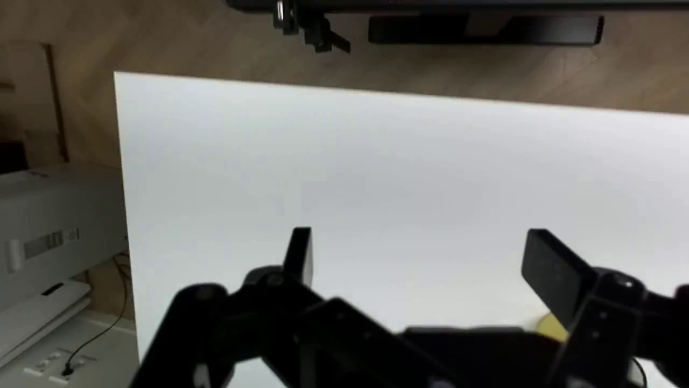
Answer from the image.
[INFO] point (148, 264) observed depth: 63.5 centimetres
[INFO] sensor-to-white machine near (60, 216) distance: 129.5 centimetres
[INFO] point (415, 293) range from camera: 53.9 centimetres
